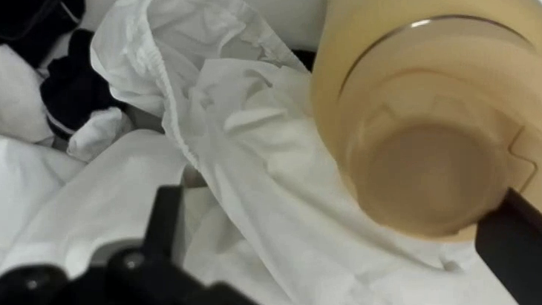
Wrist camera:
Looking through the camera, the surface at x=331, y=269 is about 10.2 inches away.
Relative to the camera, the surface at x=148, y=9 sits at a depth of 12.2 inches.
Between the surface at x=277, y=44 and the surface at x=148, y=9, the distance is 4.0 inches.
